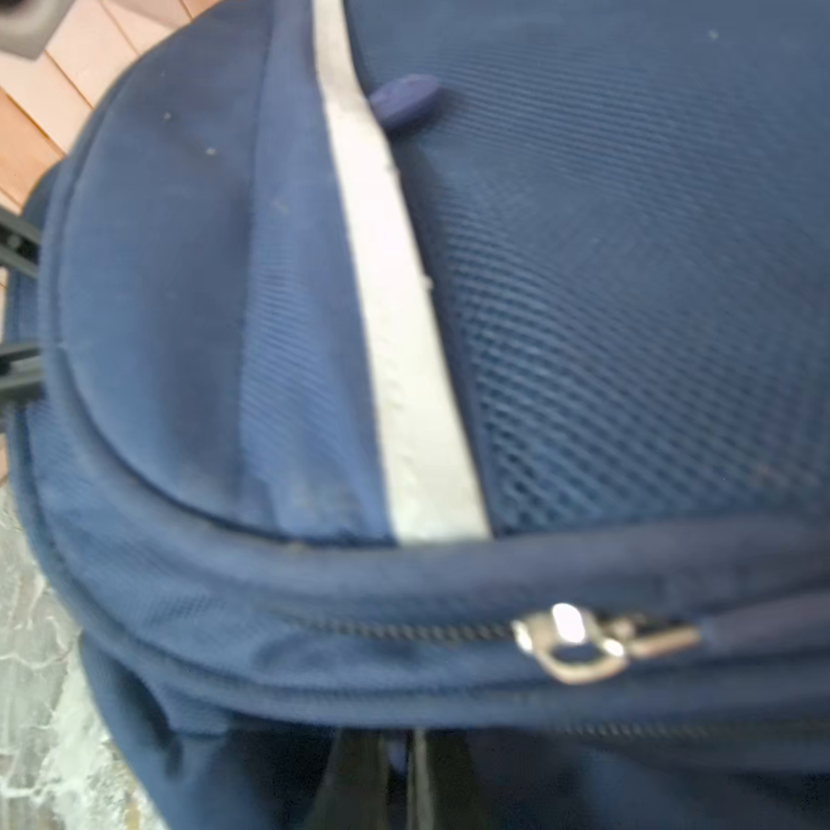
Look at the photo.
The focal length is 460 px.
The Euclidean distance from the gripper fingertips to the student bag at (695, 288) is 8.4 cm.
